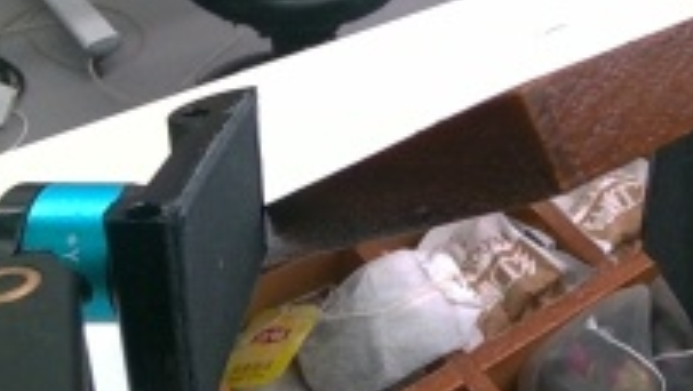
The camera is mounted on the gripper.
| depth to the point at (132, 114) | 0.40 m |
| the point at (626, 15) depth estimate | 0.47 m |
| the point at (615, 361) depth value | 0.22 m |
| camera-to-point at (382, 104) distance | 0.40 m |
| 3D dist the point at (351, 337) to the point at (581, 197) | 0.11 m |
